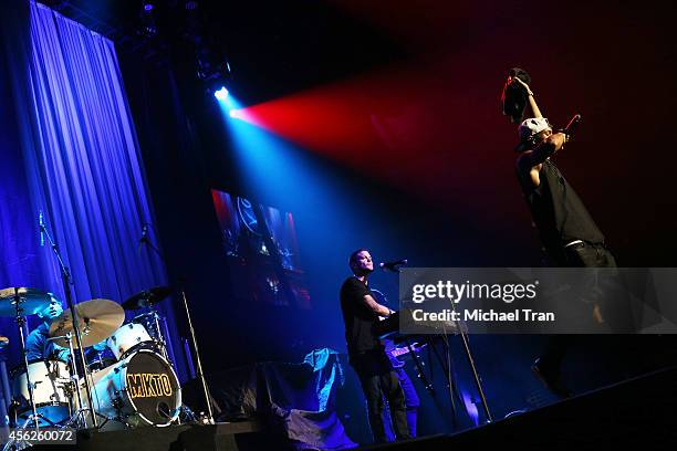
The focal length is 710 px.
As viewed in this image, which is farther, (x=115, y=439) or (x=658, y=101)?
(x=658, y=101)

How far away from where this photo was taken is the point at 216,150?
401 inches

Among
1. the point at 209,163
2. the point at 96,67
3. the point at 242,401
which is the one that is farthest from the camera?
the point at 209,163

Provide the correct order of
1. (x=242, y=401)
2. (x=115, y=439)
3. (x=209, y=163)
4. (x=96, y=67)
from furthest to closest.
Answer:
(x=209, y=163)
(x=96, y=67)
(x=242, y=401)
(x=115, y=439)

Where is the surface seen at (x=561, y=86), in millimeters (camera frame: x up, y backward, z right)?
(1647, -8375, 2644)

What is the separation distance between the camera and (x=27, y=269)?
6.55m

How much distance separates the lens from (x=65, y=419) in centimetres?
545

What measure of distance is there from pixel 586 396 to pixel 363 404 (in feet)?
20.0

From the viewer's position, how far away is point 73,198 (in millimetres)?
7336

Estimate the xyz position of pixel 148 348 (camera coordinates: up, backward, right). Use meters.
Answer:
(-1.07, -6.14, -1.65)

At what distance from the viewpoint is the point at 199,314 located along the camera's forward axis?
871cm

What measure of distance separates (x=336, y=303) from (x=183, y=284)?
193 inches

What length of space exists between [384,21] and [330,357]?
455 cm

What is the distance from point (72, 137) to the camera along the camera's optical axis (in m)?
7.62

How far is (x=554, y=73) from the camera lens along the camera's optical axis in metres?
8.35

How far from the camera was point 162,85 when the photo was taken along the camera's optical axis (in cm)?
945

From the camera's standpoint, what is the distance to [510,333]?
315 inches

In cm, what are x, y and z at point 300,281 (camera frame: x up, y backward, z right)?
(-81, -1030, -56)

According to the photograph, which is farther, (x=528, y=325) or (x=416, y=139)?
(x=416, y=139)

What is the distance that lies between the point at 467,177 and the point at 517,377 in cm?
300

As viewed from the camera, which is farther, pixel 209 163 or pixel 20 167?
pixel 209 163

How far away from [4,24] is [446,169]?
571 cm

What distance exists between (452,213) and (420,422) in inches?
145
